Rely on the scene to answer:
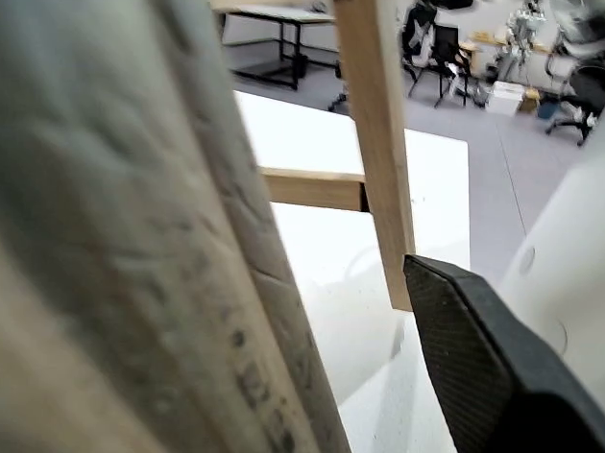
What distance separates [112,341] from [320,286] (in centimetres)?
25.2

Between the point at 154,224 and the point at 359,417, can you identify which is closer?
the point at 154,224

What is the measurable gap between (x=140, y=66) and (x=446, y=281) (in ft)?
0.241

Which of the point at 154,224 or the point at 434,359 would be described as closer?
the point at 154,224

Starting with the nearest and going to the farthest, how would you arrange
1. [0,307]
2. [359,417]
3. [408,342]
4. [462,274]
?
[0,307], [462,274], [359,417], [408,342]

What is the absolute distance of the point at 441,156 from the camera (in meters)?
0.583

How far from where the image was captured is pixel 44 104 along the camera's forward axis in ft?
0.135

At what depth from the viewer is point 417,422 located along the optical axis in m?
0.199

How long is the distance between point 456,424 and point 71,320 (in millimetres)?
80

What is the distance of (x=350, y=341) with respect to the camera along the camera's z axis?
0.808ft

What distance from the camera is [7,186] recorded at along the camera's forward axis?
4.0 cm

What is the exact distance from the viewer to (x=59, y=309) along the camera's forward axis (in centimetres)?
4.5

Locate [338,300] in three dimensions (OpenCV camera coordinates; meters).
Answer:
(0.035, 0.073, 0.280)

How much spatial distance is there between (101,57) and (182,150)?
0.055ft

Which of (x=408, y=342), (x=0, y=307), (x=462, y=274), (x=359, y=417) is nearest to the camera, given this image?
(x=0, y=307)

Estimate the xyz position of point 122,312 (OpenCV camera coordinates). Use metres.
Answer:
(-0.030, 0.015, 0.049)

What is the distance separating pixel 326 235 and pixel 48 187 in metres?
0.323

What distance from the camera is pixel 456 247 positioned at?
363 millimetres

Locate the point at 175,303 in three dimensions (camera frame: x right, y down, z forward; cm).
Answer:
(-2.4, 1.4, 5.4)

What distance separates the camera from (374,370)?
22.7 centimetres

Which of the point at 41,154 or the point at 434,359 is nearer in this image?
the point at 41,154

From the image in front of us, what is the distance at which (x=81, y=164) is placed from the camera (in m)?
0.044

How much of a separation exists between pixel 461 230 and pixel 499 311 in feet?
1.234
